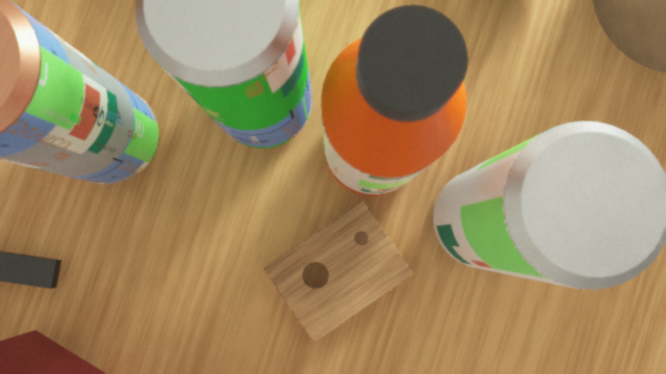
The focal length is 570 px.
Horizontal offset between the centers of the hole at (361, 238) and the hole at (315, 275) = 3 cm
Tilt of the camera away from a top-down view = 5°
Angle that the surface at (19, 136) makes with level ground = 90°
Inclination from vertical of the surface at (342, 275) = 90°
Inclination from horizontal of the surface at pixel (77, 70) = 90°
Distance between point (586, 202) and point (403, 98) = 7 cm
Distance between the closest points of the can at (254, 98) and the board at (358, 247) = 5 cm
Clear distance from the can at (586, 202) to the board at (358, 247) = 2 cm
